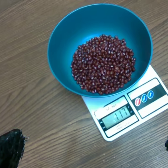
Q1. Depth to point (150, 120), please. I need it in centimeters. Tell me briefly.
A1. Around 28.5cm.

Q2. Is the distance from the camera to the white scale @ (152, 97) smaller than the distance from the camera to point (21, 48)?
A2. Yep

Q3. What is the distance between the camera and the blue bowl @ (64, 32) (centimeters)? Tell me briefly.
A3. About 27.9cm.

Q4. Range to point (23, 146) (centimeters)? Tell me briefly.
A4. That's 10.2cm.

